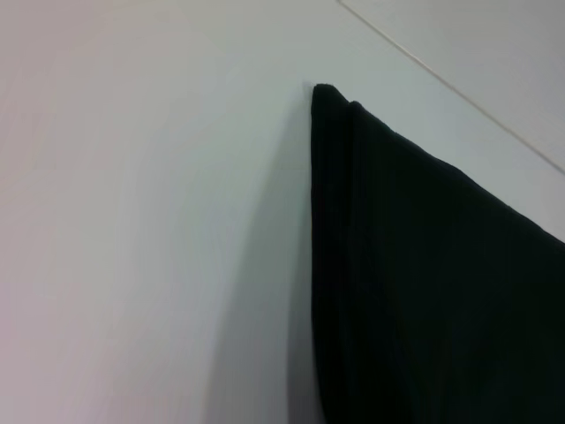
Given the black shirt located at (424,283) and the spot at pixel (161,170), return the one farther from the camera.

the black shirt located at (424,283)

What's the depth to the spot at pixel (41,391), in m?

0.16 meters

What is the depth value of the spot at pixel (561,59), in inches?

29 inches

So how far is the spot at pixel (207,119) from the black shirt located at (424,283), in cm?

15 centimeters

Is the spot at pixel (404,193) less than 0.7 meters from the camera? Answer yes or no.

yes

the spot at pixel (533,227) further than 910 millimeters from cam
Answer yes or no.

no

